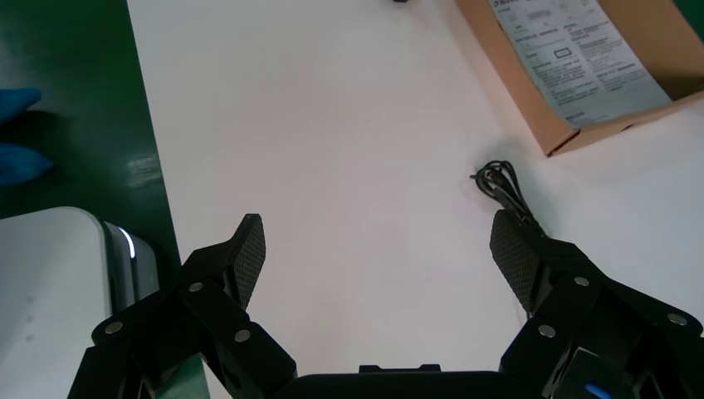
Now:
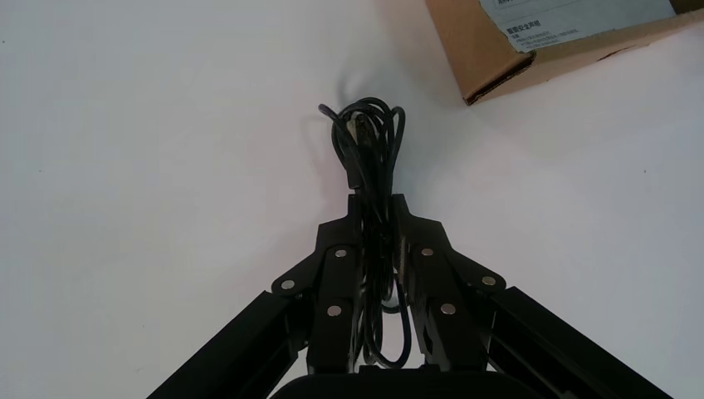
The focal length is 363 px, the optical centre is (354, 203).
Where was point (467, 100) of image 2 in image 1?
[547, 155]
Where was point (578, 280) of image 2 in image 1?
[632, 254]
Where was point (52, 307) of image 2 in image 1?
[364, 247]
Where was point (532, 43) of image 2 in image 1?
[580, 124]
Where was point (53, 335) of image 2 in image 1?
[365, 259]
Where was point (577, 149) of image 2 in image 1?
[619, 179]
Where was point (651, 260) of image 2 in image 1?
[685, 245]
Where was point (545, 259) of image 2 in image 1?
[607, 240]
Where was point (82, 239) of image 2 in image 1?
[373, 219]
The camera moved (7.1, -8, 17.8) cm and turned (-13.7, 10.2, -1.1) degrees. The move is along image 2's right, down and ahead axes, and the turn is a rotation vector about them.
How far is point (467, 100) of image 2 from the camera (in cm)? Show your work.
Match in image 1: (547, 155)
Lens distortion: small
With the camera's turn undone = (547, 155) rotated by (13.7, -10.2, 1.1) degrees = (481, 72)
Disparity in y = 72 - 100 = -28 px
Pixels from centre = 72 - 203 = -131 px
Depth = (focal length * move down - pixels from centre * move ahead) / disparity = (363 * (-8) - (-131) * 17.8) / (-28) = (-2904 - (-2331.8)) / (-28) = -572.2 / (-28) = 20.4 cm
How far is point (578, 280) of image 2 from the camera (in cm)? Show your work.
Match in image 1: (632, 254)
Lens distortion: small
With the camera's turn undone = (632, 254) rotated by (13.7, -10.2, 1.1) degrees = (540, 170)
Disparity in y = 170 - 280 = -110 px
Pixels from centre = 170 - 203 = -33 px
Depth = (focal length * move down - pixels from centre * move ahead) / disparity = (363 * (-8) - (-33) * 17.8) / (-110) = (-2904 - (-587.4)) / (-110) = -2316.6 / (-110) = 21.1 cm
